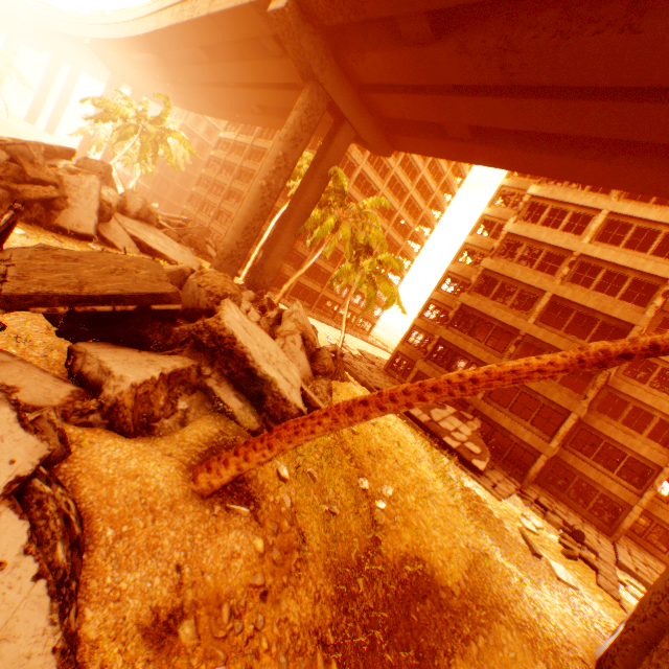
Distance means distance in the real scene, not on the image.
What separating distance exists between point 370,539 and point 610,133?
1767 cm

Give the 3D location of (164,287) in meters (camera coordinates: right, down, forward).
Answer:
(-3.29, -0.90, 6.48)

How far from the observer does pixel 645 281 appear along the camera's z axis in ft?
63.6

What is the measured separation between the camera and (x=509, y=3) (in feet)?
41.4

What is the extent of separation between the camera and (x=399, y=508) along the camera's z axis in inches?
389

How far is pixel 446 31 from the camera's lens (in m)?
14.3

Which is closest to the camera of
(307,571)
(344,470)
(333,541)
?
(307,571)

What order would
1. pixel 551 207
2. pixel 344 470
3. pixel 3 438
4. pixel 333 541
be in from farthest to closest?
pixel 551 207 > pixel 344 470 > pixel 333 541 > pixel 3 438

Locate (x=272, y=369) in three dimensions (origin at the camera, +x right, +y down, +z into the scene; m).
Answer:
(-1.41, 0.80, 7.60)

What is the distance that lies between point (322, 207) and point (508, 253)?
15.3 meters

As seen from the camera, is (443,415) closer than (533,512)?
No

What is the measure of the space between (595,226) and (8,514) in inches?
1105

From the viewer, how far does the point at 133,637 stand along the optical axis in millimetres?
3596

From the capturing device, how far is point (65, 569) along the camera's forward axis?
3369 millimetres

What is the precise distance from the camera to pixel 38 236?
11.7m

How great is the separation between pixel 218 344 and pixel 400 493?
687 cm

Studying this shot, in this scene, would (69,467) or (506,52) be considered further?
(506,52)

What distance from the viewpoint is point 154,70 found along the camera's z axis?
40594 mm

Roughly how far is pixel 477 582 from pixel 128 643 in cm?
991

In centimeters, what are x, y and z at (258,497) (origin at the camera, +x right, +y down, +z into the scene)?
(-137, 293, 603)

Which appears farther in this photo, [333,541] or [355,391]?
[355,391]

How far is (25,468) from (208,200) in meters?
51.2

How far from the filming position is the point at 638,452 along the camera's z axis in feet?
70.0
